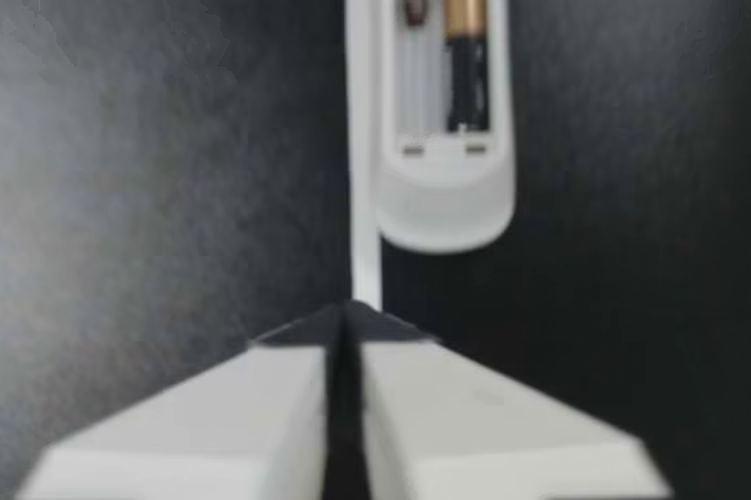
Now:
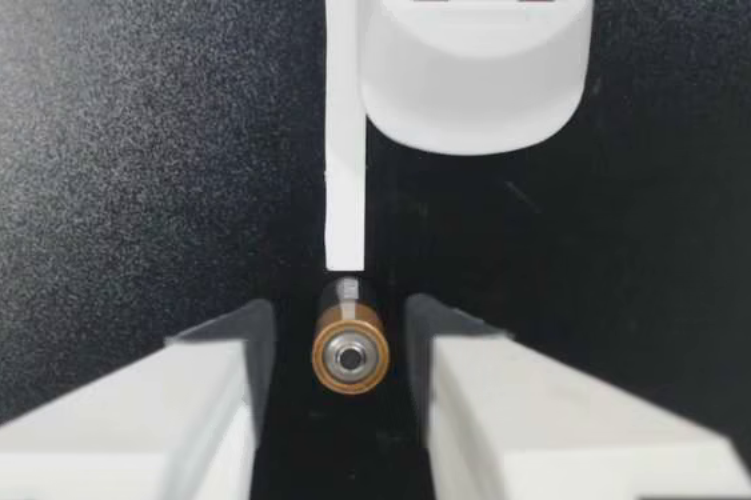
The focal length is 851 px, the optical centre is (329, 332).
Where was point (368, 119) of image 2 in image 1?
[380, 232]
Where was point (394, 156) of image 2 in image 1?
[397, 258]
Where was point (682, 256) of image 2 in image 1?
[593, 317]
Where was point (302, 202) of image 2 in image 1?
[338, 287]
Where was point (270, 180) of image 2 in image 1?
[317, 274]
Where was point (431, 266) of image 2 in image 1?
[425, 327]
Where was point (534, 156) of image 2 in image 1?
[488, 254]
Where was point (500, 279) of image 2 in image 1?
[472, 335]
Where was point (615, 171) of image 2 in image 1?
[542, 262]
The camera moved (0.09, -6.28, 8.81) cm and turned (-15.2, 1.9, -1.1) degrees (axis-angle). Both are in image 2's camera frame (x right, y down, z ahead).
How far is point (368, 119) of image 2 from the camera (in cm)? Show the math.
In image 1: (380, 232)
Lens distortion: small
Corrected for the turn = (380, 232) rotated by (15.2, -1.9, 1.1) degrees = (358, -9)
Disparity in y = -9 - 119 = -128 px
Pixels from centre = -9 - 332 = -341 px
Depth = (focal length * move down - pixels from centre * move ahead) / disparity = (851 * (-6.28) - (-341) * 8.81) / (-128) = (-5344.28 - (-3004.21)) / (-128) = -2340.07 / (-128) = 18.3 cm
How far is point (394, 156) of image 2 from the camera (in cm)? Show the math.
In image 1: (397, 258)
Lens distortion: small
Corrected for the turn = (397, 258) rotated by (15.2, -1.9, 1.1) degrees = (376, 21)
Disparity in y = 21 - 156 = -135 px
Pixels from centre = 21 - 332 = -311 px
Depth = (focal length * move down - pixels from centre * move ahead) / disparity = (851 * (-6.28) - (-311) * 8.81) / (-135) = (-5344.28 - (-2739.91)) / (-135) = -2604.37 / (-135) = 19.3 cm
